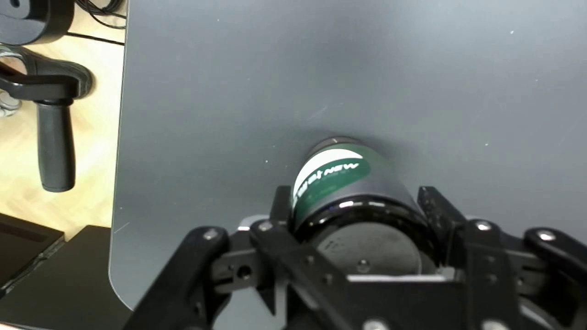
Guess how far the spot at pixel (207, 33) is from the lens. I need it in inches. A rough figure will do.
9in
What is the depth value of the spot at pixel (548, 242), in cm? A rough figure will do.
11cm
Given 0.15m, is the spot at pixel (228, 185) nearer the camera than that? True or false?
false
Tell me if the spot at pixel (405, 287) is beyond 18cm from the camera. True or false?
false
